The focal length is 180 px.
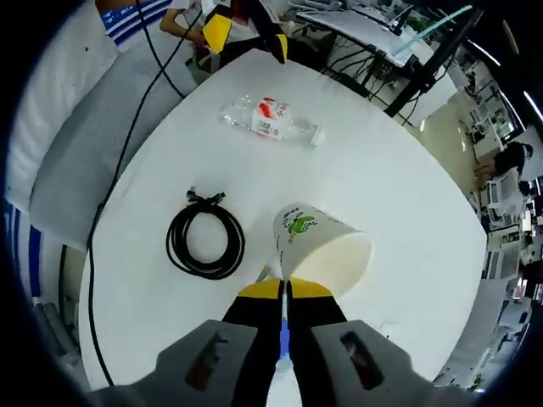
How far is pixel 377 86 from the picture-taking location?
156.8cm

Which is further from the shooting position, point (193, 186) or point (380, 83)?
point (380, 83)

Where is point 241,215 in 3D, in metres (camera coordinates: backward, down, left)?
(-0.252, 0.026, 0.057)

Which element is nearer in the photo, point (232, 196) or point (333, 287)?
point (333, 287)

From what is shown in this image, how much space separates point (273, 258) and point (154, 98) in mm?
361

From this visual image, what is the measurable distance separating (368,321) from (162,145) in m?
0.487

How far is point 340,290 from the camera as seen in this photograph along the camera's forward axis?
0.388ft

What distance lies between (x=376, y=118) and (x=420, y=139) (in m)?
1.877

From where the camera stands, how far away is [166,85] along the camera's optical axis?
0.244 meters

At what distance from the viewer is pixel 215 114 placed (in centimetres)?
29.0

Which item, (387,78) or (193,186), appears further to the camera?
(387,78)

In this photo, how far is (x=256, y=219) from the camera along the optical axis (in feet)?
0.835

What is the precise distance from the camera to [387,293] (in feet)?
0.829

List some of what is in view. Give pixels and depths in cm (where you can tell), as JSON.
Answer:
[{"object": "bottle", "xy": [271, 121], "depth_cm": 24.6}, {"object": "white paper cup", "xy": [319, 242], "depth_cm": 10.6}, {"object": "cable", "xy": [206, 241]}]

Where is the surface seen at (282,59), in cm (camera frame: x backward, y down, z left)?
(-19.5, -19.2, -0.1)

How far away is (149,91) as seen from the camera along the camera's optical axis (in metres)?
0.221

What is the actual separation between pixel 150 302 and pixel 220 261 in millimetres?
151

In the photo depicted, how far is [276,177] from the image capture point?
0.903 ft
